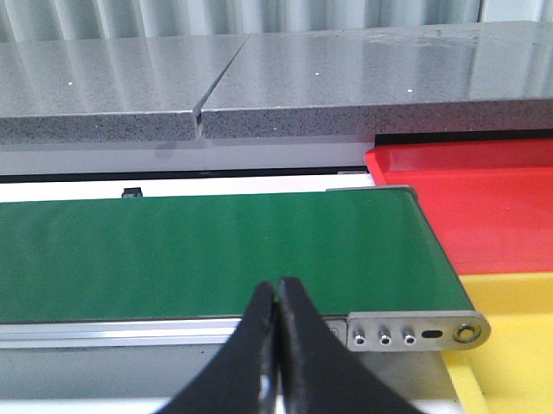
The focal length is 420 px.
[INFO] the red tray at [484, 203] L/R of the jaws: Right
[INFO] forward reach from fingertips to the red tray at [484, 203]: 0.351 m
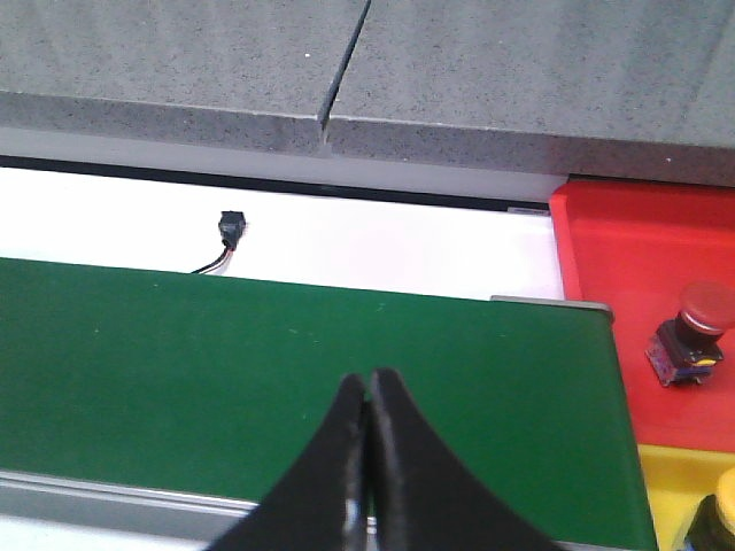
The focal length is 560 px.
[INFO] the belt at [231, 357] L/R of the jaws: Left
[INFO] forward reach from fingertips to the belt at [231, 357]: 0.207 m
